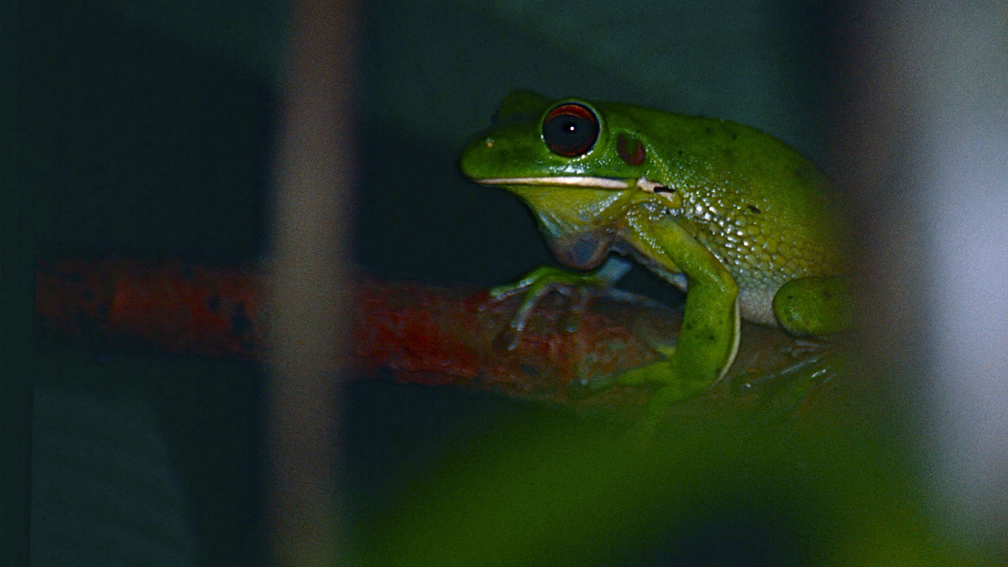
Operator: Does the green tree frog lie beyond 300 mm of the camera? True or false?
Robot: false
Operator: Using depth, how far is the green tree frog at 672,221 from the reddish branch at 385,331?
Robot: Measured in 3D, the distance from the green tree frog at 672,221 to the reddish branch at 385,331 is 52 mm.
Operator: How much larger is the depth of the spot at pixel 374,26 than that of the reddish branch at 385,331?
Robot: From the viewpoint, the spot at pixel 374,26 is farther than the reddish branch at 385,331 by approximately 58 mm.
